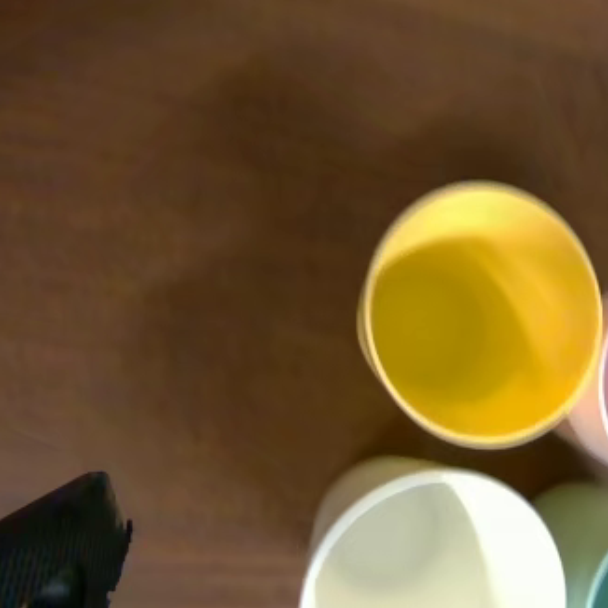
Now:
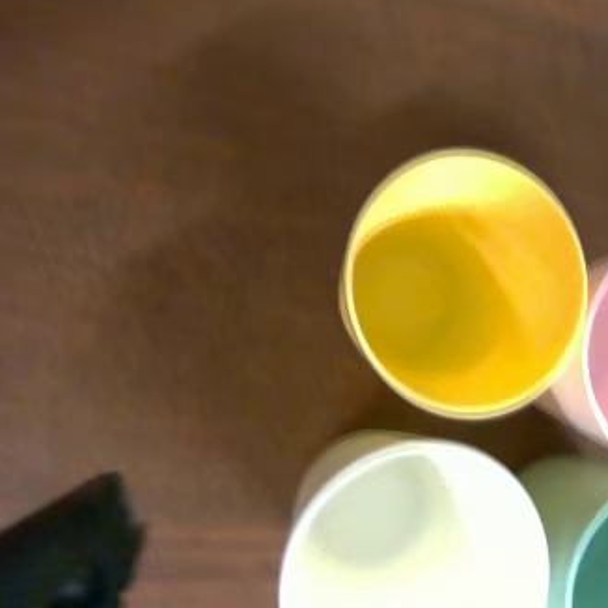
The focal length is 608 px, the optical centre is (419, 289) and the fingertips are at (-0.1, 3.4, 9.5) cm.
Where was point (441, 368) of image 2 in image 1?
[457, 397]
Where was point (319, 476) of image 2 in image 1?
[338, 502]
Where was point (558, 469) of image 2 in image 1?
[576, 496]
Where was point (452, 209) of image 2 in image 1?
[468, 240]
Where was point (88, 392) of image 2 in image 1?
[112, 418]
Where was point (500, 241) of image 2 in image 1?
[516, 271]
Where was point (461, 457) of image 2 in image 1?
[477, 486]
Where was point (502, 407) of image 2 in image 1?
[518, 437]
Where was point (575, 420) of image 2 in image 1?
[592, 448]
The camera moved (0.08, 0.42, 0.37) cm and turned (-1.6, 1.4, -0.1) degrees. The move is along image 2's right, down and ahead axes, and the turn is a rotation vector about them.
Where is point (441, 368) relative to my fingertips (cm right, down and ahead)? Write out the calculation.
In image 1: (457, 397)
Lens distortion: small, but the shift is too small to rely on once the turn is undone
Estimated depth ≈ 24.5 cm
Right of the camera = (x - centre x) · depth / focal length = (441 - 419) · 24.5 / 608 = 0.9 cm
Down from the camera = (y - centre y) · depth / focal length = (368 - 289) · 24.5 / 608 = 3.2 cm
Offset = (right, down, depth) - fingertips = (0.9, 3.2, 24.5) - (-0.1, 3.4, 9.5) = (1.0, -0.2, 15.0) cm
Is that point where the fingertips would close? no
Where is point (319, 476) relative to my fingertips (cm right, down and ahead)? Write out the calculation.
In image 1: (338, 502)
Lens distortion: small
Corrected for the turn = (338, 502) rotated by (1.6, -1.4, 0.1) degrees = (323, 484)
Parallax in y = 484 - 476 = 8 px, too small to triangulate
Estimated depth ≈ 22.1 cm
Right of the camera = (x - centre x) · depth / focal length = (319 - 419) · 22.1 / 608 = -3.6 cm
Down from the camera = (y - centre y) · depth / focal length = (476 - 289) · 22.1 / 608 = 6.8 cm
Offset = (right, down, depth) - fingertips = (-3.6, 6.8, 22.1) - (-0.1, 3.4, 9.5) = (-3.5, 3.4, 12.6) cm
Is that point where the fingertips would close? no
